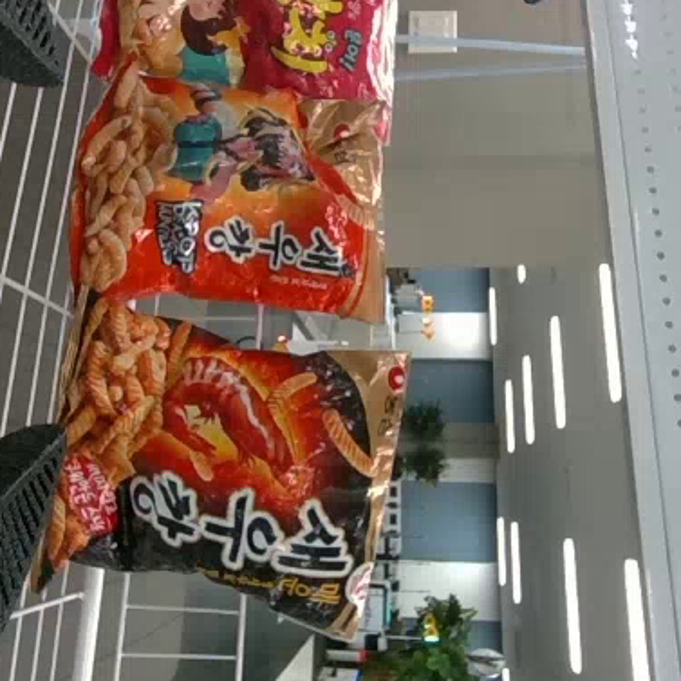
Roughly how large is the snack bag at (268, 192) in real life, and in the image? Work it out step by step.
Physical size ≈ 19.1 cm
Edge pixels: (77, 176), (376, 202)
Apparent size = sqrt((376 - 77)^2 + (202 - 176)^2) = 300 px
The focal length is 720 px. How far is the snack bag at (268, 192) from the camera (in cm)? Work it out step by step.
Depth = focal length * physical size / apparent size = 720 * 19.1 / 300 = 45.8 cm
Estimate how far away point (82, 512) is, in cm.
39.3
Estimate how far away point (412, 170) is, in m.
1.683
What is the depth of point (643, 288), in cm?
47.7
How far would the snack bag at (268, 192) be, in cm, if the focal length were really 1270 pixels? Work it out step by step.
Depth = focal length * physical size / apparent size = 1270 * 19.1 / 300 = 80.9 cm
